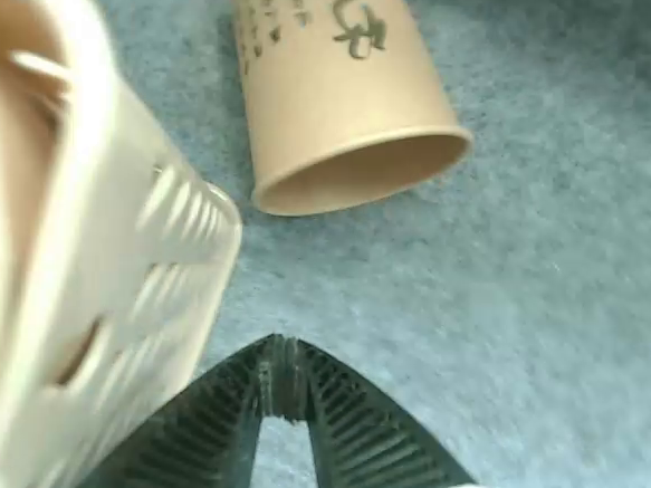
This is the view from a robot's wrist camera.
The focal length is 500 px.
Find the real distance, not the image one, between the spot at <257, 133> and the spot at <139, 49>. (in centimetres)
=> 8.1
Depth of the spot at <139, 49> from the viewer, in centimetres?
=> 20.4
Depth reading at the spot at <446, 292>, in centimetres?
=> 20.7
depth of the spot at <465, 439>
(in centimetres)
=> 20.4
